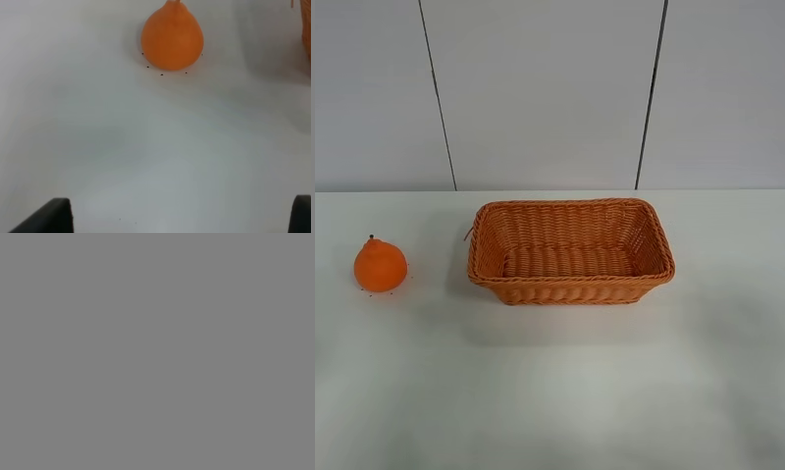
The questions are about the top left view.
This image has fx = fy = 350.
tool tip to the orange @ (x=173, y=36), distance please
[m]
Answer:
0.353 meters
